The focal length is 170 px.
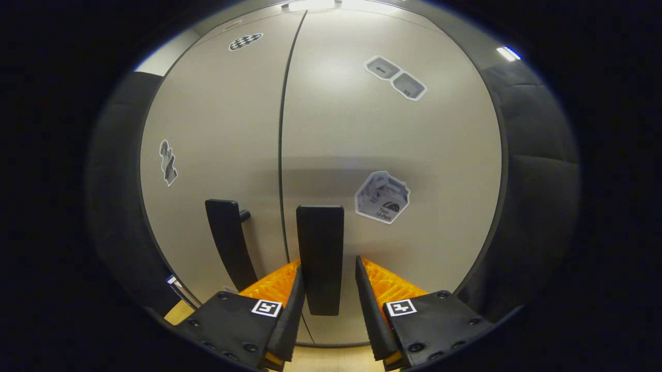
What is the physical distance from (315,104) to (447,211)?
155 mm

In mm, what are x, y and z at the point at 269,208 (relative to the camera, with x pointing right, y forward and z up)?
(-49, 124, -16)

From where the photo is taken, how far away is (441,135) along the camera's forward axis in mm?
115

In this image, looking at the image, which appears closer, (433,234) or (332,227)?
(332,227)

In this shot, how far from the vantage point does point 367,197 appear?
0.124 metres

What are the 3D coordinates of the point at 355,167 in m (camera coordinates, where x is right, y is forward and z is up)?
(0.017, 0.119, 0.019)

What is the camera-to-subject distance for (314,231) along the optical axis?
101 millimetres

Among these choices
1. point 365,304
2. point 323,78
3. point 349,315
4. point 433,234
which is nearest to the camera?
point 365,304

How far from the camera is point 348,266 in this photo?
13.8 centimetres

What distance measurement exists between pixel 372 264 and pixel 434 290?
0.448ft

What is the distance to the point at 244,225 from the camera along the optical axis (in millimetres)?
129

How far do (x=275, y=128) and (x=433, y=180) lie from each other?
0.444 feet

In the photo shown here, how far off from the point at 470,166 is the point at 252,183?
7.83 inches

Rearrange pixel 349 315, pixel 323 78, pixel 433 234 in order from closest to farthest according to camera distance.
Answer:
pixel 323 78
pixel 433 234
pixel 349 315

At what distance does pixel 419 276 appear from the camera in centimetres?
14.6

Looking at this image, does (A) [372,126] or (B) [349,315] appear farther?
(B) [349,315]

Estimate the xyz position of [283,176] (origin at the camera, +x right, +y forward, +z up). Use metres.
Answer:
(-0.036, 0.119, 0.011)

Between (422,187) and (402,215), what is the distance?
31 millimetres

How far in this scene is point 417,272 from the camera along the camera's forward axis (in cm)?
14.4

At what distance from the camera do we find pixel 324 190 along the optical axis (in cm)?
12.2

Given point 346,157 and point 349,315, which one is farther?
point 349,315

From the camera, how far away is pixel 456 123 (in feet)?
0.369

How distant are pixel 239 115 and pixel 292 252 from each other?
13.9 centimetres
